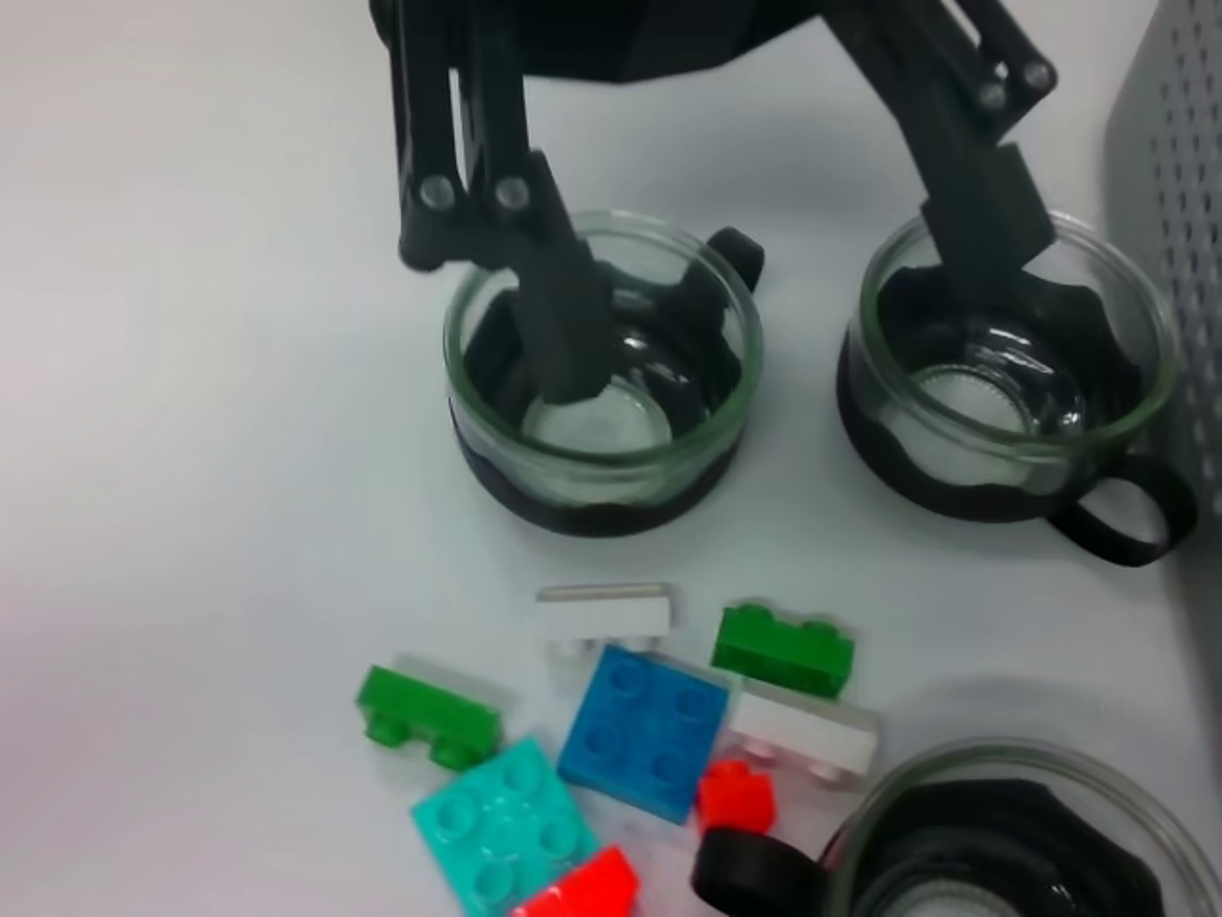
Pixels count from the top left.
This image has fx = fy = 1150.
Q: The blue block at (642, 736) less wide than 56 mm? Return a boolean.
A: true
